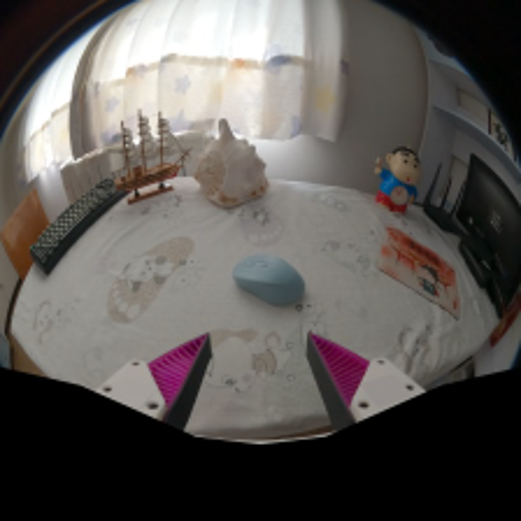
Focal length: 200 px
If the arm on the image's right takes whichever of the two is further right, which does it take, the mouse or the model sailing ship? the mouse
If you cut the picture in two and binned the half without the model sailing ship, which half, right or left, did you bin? right
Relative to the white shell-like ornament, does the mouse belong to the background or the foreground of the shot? the foreground
